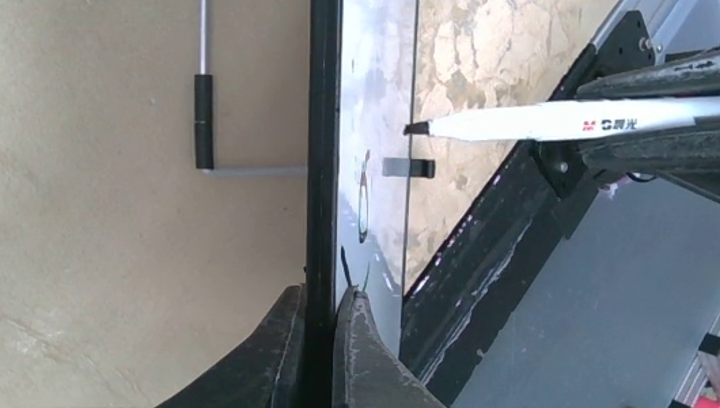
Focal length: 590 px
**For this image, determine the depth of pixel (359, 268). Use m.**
0.138

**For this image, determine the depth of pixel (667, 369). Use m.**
0.780

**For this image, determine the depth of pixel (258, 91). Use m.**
0.352

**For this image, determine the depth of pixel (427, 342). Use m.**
0.476

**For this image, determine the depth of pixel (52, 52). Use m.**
0.281

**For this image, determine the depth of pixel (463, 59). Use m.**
0.455

